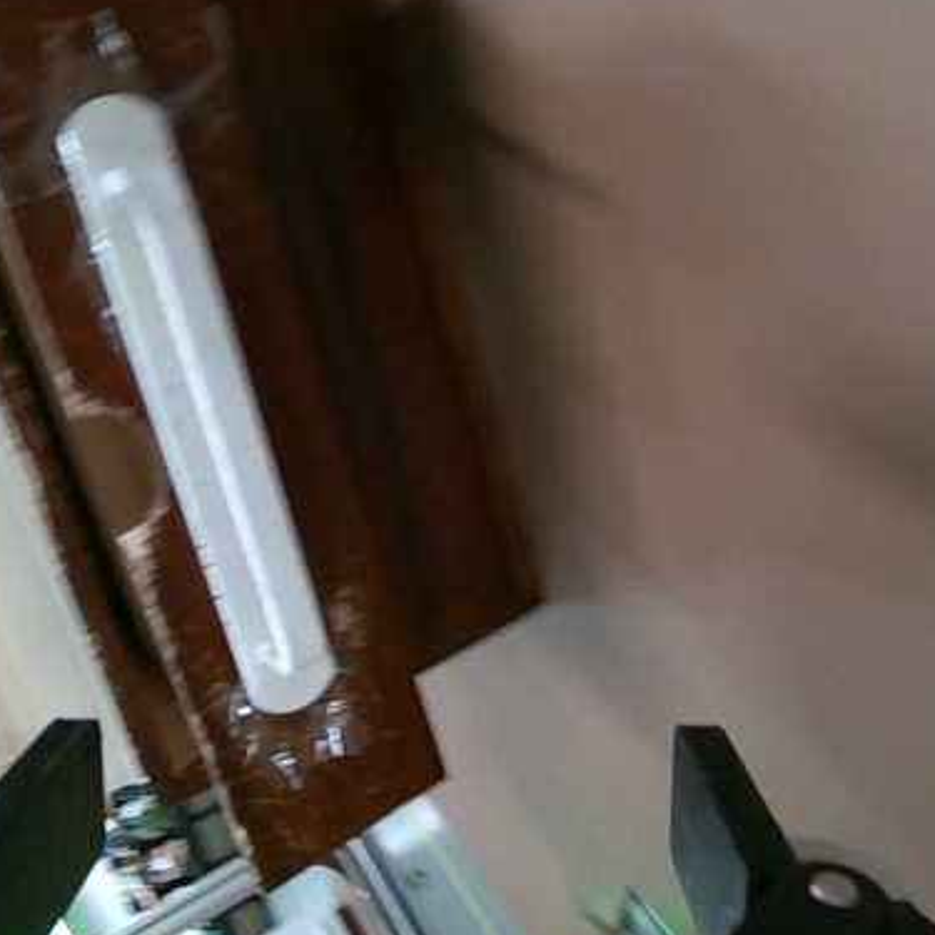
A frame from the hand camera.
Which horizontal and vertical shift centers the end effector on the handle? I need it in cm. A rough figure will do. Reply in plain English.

Slide 7cm left and 2cm up.

